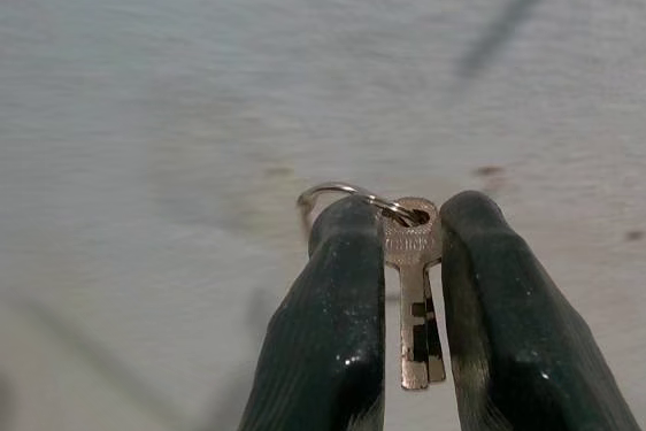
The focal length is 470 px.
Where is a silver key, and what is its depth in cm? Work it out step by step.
Location: (412, 247)
Edge pixels: (411, 197), (417, 388)
Size in pixels = sqrt((417 - 411)^2 + (388 - 197)^2) = 191 px
Real size ≈ 4.7 cm
Distance = focal length * real size / size in pixels = 470 * 4.7 / 191 = 11.6 cm
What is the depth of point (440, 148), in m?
0.131
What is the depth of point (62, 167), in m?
0.152
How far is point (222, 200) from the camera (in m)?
0.151
